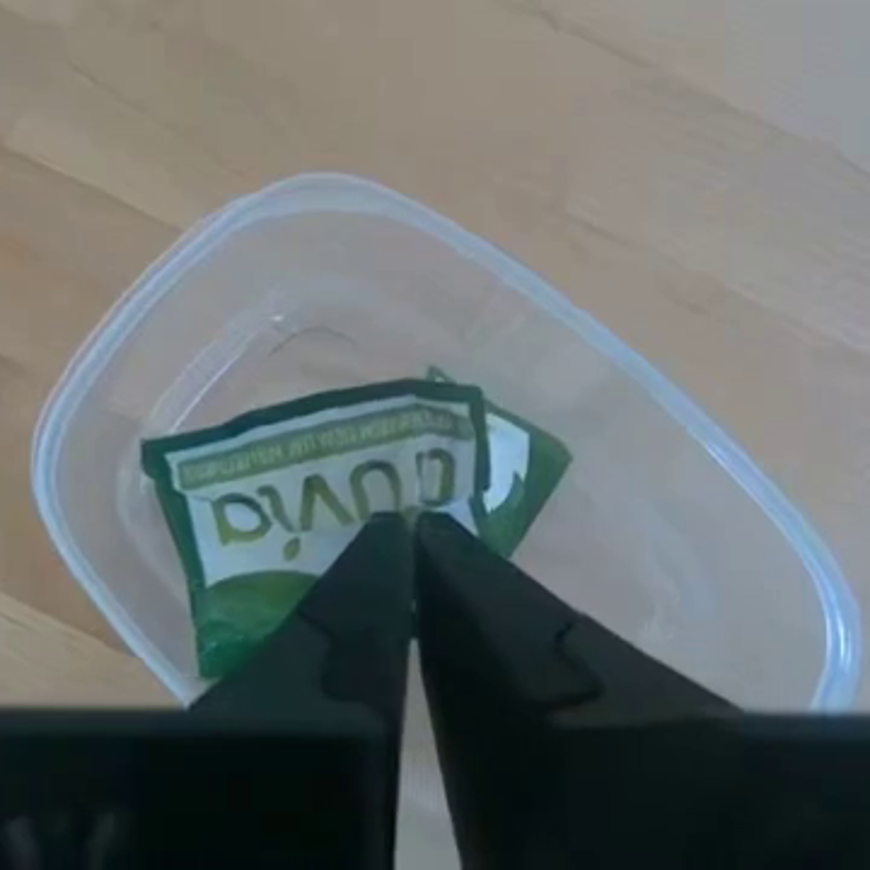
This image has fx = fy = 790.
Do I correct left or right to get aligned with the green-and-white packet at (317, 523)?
Left.
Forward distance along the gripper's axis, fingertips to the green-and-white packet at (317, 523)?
0.006 m.
